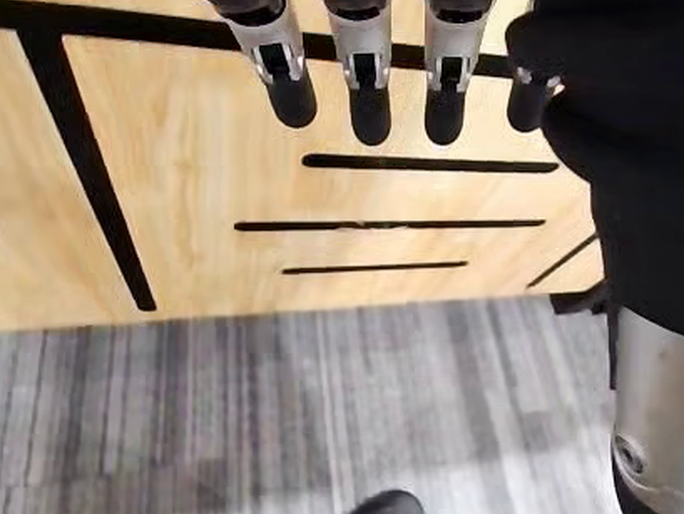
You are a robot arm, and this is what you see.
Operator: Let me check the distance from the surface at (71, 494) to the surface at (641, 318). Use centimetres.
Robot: about 70.2 cm
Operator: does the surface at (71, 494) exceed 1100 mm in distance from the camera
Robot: no
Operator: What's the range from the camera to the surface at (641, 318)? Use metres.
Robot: about 0.077 m
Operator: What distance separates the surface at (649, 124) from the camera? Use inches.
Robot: about 2.2 in
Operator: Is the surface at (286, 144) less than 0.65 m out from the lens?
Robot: yes
